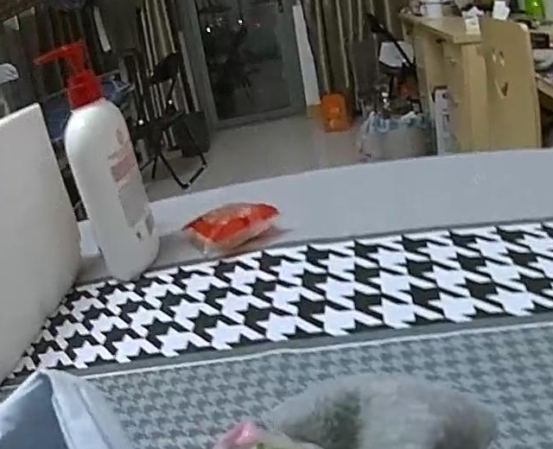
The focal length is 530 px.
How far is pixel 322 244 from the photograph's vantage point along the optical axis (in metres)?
0.403

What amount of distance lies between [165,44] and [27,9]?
112.1 centimetres

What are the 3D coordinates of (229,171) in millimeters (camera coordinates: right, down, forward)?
(-286, -321, 3160)

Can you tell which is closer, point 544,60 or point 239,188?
point 239,188

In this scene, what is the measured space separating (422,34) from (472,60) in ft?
3.261

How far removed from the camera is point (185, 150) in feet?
11.618

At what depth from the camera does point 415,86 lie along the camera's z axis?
9.614ft

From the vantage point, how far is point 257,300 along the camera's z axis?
0.351 meters

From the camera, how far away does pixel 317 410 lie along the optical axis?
0.123 m

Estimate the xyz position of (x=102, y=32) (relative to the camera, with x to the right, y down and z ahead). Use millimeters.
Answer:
(-1209, -1319, 3270)

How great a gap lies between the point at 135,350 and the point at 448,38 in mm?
1722

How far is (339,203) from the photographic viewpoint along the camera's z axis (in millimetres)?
466

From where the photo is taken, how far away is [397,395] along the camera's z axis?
0.116 meters

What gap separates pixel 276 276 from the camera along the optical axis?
0.374 m

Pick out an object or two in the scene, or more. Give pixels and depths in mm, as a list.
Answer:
- houndstooth cloth (499, 287): 303 mm
- orange-red packet (230, 220): 419 mm
- white pump bottle (108, 173): 399 mm

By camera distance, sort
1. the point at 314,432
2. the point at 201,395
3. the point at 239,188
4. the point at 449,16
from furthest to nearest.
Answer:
the point at 449,16, the point at 239,188, the point at 201,395, the point at 314,432

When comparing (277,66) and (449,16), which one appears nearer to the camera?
(449,16)

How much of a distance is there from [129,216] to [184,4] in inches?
147.75
